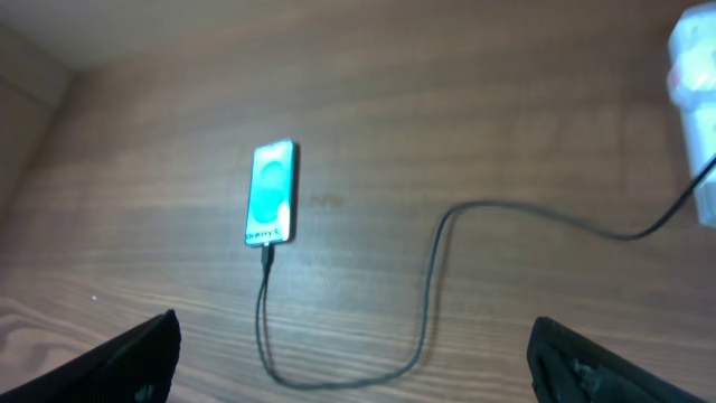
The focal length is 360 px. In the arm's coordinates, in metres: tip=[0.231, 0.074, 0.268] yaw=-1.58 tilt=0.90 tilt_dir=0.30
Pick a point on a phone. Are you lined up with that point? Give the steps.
Phone: pixel (272, 191)
Where the gripper would land if lowered straight down: (464, 354)
Gap right in the image: about -0.227 m
Gap up in the image: about 0.202 m
Image right, in the arm's axes = (cos(yaw), sin(yaw)) = (cos(-1.58), sin(-1.58)) = (-0.009, -1.000)
Image up, in the arm's axes = (-sin(yaw), cos(yaw)) = (1.000, -0.009)
Move = gap right * image right + gap up * image up = -0.227 * (-0.009, -1.000) + 0.202 * (1.000, -0.009) = (0.204, 0.225) m
New position = tip + move = (0.231, 0.074) + (0.204, 0.225) = (0.435, 0.299) m
Distance to move = sqrt(0.204^2 + 0.225^2) = 0.304 m
Lined up (within 0.02 m)? 0.304 >= 0.02, so no
